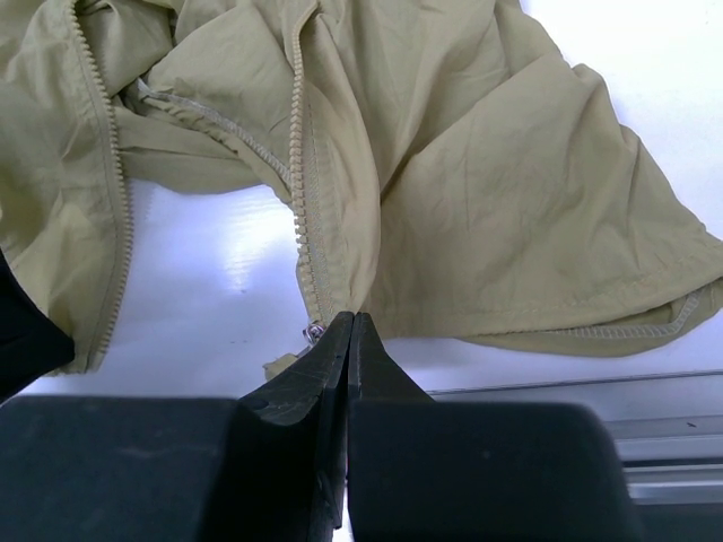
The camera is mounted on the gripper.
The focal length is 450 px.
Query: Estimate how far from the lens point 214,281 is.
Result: I'd estimate 25.0cm.
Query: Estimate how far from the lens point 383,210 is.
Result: I'd estimate 21.6cm.
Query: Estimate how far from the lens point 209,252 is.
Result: I'd estimate 25.2cm.
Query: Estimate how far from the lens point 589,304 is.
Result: I'd estimate 19.8cm.
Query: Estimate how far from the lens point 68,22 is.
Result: I'd estimate 23.2cm.
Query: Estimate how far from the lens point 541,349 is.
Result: I'd estimate 21.0cm.
